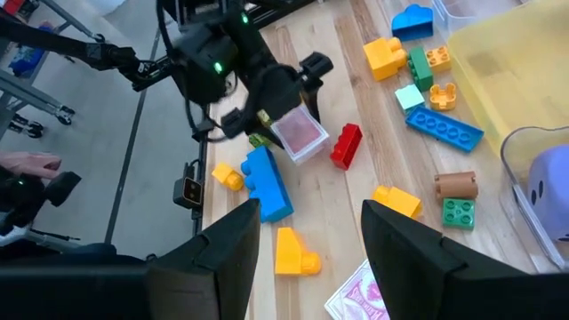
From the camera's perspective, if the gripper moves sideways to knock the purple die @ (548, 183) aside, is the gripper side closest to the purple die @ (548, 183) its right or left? right
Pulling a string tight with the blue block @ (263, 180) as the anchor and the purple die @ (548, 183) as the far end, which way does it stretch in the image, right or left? right
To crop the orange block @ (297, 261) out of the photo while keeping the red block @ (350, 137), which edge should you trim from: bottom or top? bottom
